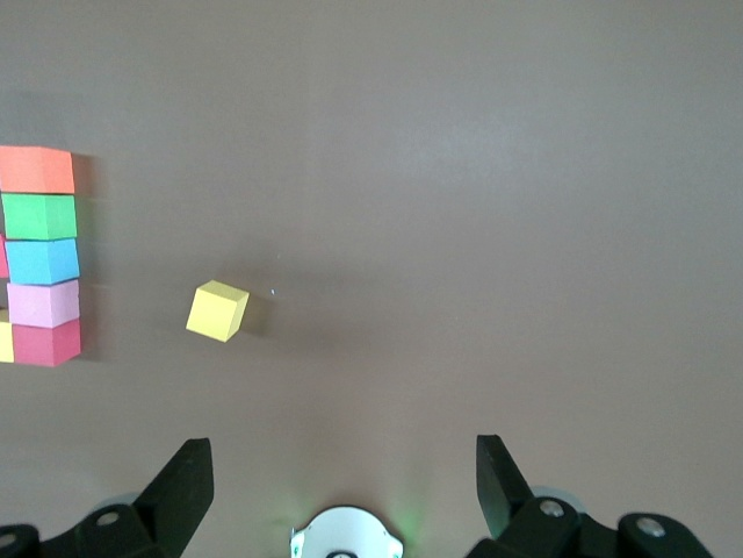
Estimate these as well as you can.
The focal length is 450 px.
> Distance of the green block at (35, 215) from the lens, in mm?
~613 millimetres.
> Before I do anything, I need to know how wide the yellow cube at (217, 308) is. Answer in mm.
~72 millimetres.
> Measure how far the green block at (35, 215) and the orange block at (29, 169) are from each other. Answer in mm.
~62 millimetres.
